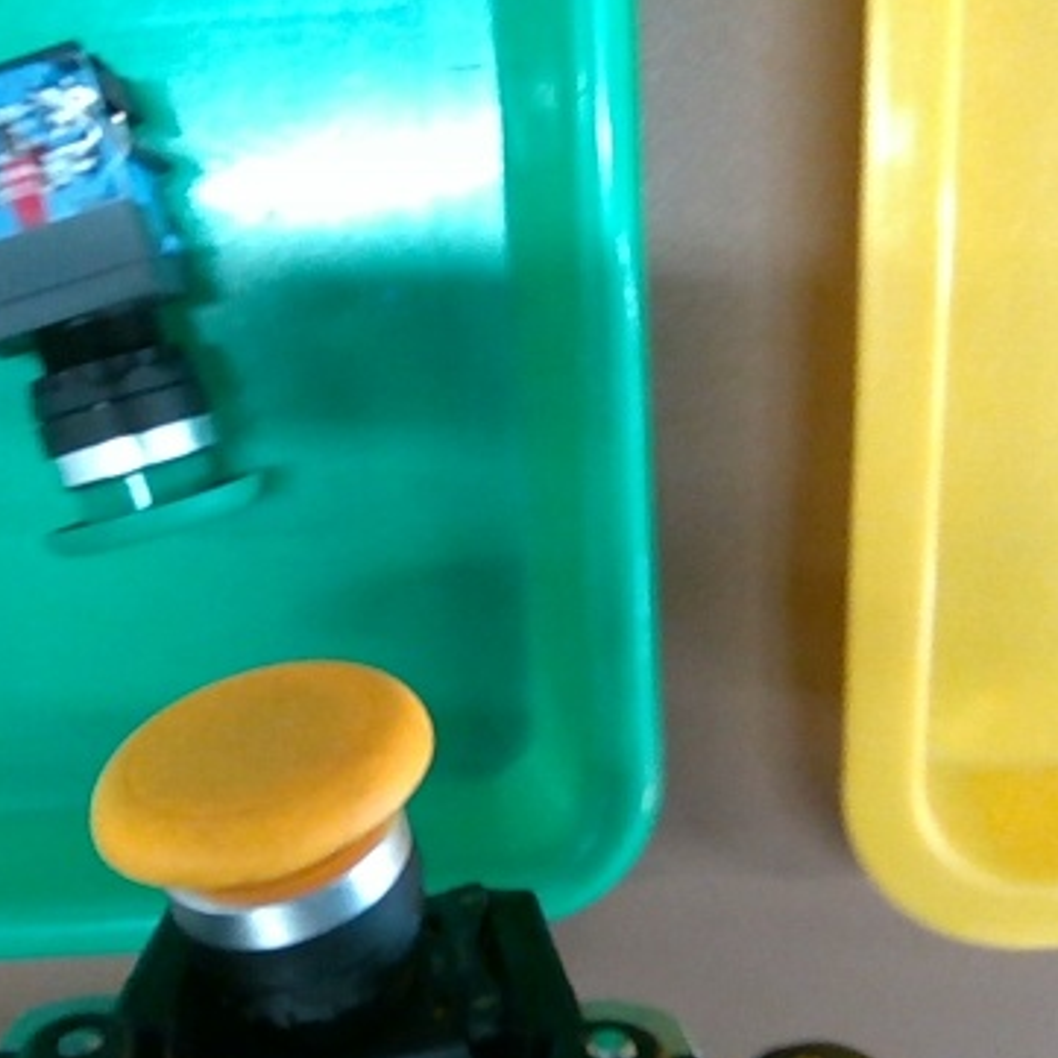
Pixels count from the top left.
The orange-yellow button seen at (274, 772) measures 0.036 m across.
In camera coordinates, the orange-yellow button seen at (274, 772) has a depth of 0.125 m.
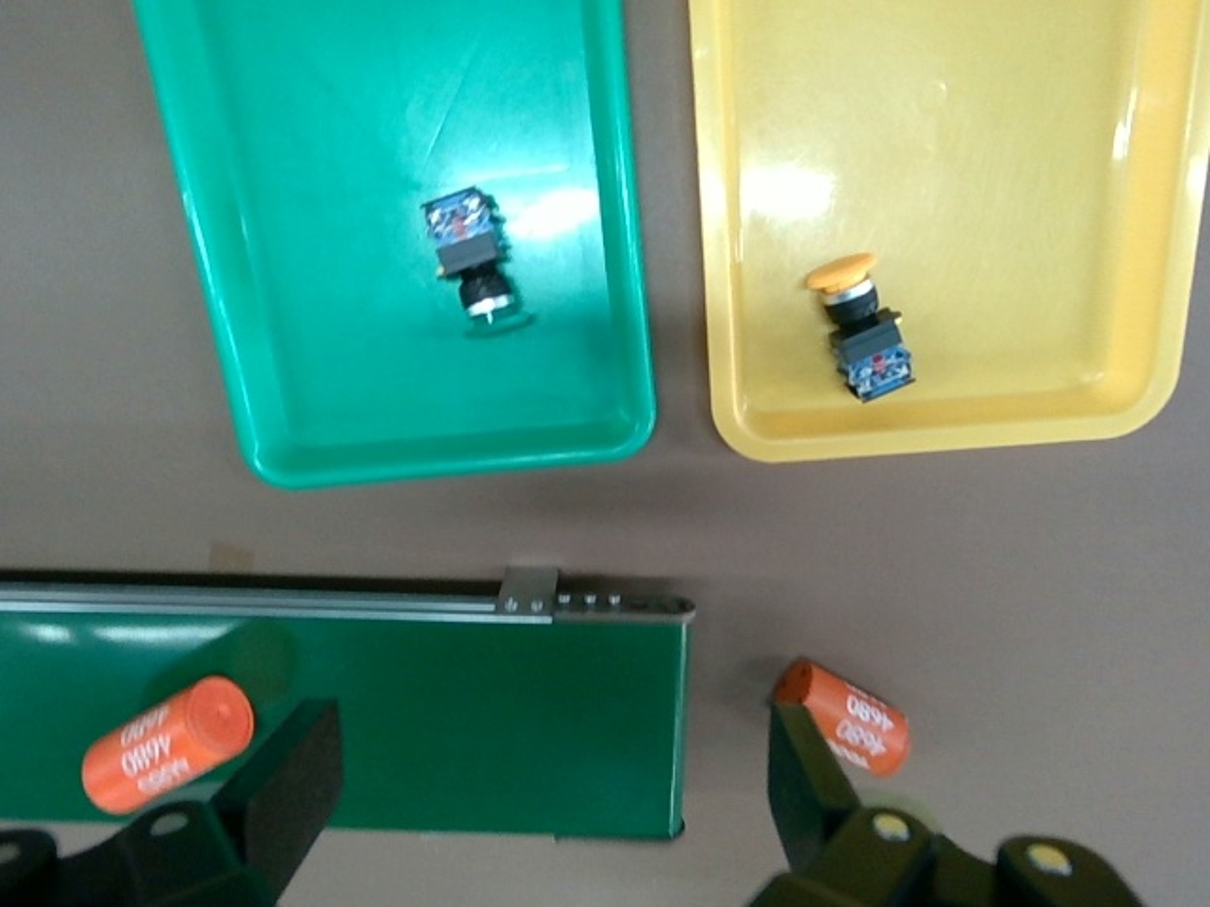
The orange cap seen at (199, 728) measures 0.046 m across.
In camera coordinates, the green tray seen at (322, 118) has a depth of 0.412 m.
